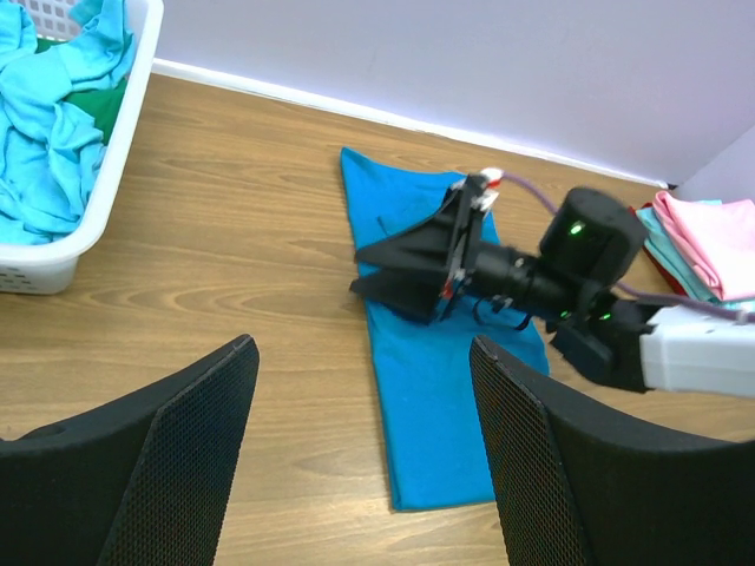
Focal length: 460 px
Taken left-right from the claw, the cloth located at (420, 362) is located 1.8 inches right.
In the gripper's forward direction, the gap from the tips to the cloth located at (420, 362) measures 5.9 inches.
